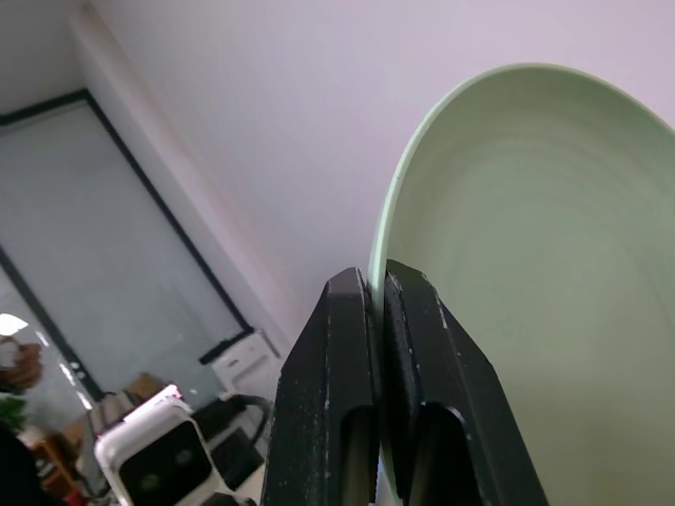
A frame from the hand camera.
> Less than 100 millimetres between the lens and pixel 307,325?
yep
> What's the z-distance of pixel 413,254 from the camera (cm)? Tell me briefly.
Pixel 413,254 lies at roughly 11.3 centimetres from the camera.
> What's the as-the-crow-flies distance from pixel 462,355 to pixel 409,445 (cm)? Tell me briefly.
Going straight from pixel 462,355 to pixel 409,445 covers 1.6 centimetres.
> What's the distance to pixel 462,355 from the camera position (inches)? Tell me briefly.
Seen from the camera, pixel 462,355 lies at a depth of 2.6 inches.
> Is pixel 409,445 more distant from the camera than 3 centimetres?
yep
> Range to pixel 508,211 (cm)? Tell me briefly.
Pixel 508,211 sits 13.9 centimetres from the camera.
